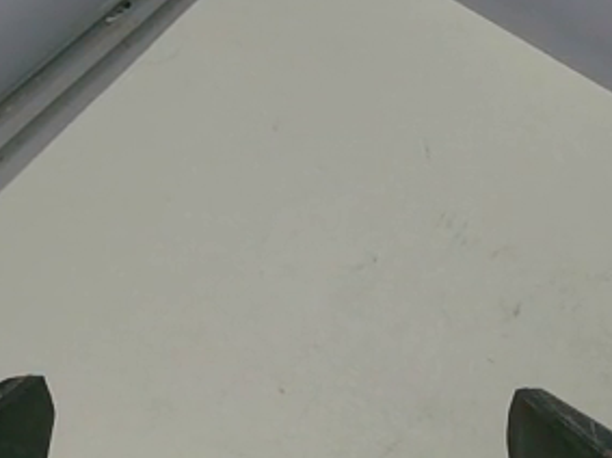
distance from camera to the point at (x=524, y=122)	643 millimetres
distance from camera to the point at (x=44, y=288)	423 millimetres
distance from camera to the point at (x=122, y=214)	469 millimetres
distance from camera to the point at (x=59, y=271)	433 millimetres
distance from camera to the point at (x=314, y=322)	464 millimetres
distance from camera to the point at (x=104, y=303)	429 millimetres
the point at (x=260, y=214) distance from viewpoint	501 millimetres
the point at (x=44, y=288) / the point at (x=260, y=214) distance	135 millimetres
